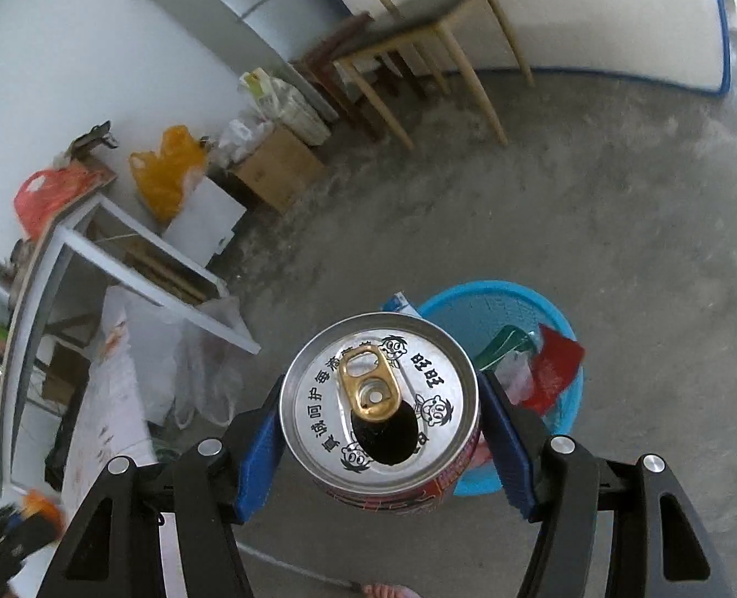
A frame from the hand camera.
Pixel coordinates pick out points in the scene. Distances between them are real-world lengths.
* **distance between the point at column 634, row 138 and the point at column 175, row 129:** 74.6 in
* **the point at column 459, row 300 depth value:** 16.7 in
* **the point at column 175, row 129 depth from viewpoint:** 54.2 in
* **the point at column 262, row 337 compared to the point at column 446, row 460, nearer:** the point at column 446, row 460
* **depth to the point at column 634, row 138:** 21.7 in
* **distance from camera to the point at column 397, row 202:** 37.1 in
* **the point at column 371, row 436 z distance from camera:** 3.2 in
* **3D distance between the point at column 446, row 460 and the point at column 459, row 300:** 14.3 in
